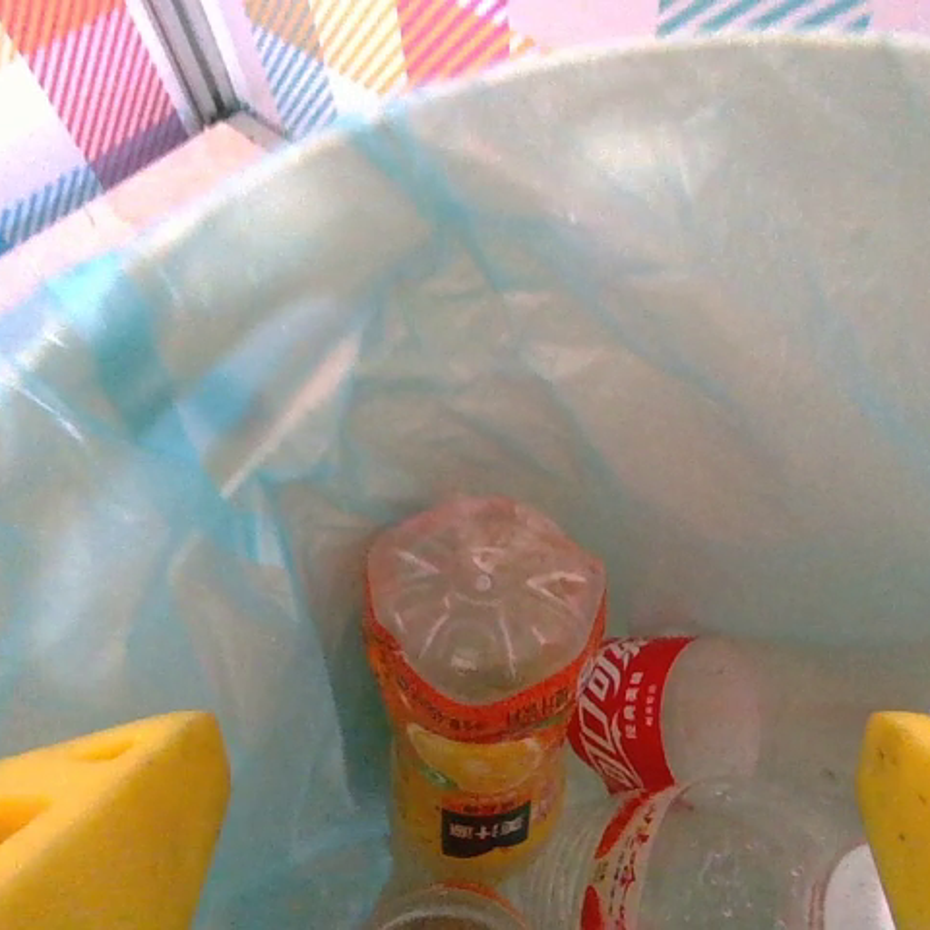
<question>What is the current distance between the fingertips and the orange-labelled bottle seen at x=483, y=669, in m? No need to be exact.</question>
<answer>0.09</answer>
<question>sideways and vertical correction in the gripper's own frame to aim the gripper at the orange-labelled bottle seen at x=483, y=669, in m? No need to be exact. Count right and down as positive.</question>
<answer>-0.01, 0.05</answer>
